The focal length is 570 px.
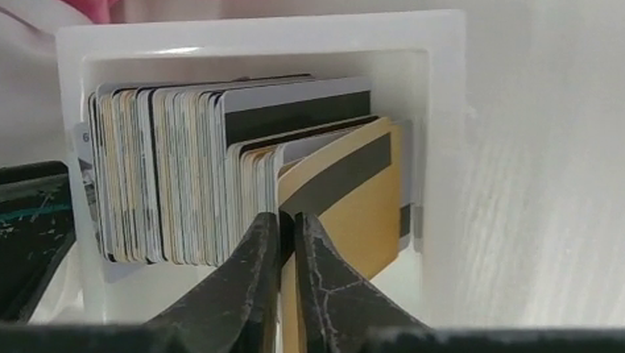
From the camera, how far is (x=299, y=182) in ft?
0.543

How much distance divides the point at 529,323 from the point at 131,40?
0.196 meters

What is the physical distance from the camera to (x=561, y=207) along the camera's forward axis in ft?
0.768

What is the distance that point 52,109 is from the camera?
21.9 cm

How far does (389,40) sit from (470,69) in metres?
0.083

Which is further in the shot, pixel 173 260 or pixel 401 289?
pixel 401 289

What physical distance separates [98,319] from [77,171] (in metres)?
0.051

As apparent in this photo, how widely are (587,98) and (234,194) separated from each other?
14.6 centimetres

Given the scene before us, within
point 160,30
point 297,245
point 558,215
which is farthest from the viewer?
point 558,215

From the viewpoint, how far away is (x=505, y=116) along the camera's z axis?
0.230 m

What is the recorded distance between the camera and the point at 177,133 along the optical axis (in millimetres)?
167

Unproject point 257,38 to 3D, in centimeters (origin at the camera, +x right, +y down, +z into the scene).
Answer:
(-1.6, -3.9, 16.2)

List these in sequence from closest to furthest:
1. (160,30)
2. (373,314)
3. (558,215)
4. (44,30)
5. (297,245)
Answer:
(373,314), (297,245), (160,30), (44,30), (558,215)

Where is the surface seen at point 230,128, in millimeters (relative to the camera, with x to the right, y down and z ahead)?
(-24, -14, 166)

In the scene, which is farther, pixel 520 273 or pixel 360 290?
pixel 520 273

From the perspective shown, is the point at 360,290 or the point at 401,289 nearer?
the point at 360,290

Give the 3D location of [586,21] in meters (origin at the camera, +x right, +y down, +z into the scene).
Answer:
(0.104, -0.059, 0.218)

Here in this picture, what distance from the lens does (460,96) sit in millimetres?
158

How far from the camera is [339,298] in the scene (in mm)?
89

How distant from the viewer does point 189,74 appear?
174mm

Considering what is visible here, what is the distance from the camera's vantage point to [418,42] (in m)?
0.155

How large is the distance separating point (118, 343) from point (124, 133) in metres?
0.146

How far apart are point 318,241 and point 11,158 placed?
156 mm
